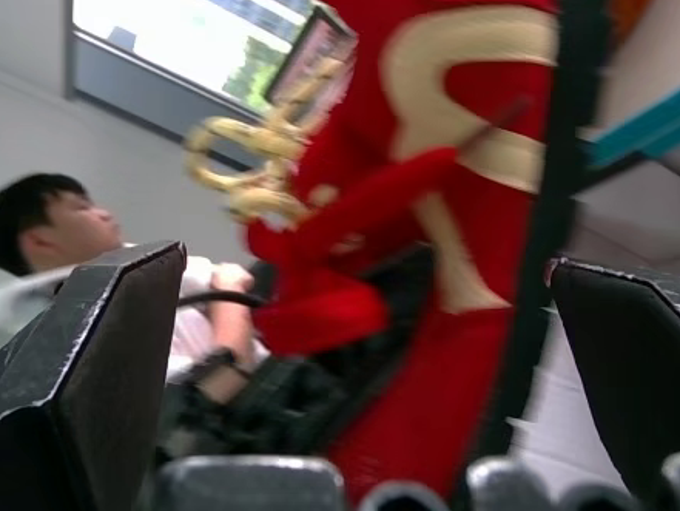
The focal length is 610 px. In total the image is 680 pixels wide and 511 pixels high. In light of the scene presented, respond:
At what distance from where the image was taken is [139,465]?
0.081m

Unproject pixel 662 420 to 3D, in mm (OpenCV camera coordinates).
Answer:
(40, 20, 77)

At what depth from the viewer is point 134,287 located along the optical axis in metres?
0.081

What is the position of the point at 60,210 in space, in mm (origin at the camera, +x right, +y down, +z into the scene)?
(-450, -72, 960)

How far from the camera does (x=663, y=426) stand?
0.250ft

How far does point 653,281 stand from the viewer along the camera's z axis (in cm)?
7.9

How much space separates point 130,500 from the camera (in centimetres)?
7.6

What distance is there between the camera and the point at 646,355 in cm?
7.9

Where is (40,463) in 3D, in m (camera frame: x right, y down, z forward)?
(-0.030, 0.021, 0.060)

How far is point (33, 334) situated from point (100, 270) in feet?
0.047

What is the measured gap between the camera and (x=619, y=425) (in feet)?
0.287

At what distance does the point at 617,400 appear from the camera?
0.088 metres

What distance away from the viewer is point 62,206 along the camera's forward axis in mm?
964

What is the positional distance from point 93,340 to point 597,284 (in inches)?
2.77
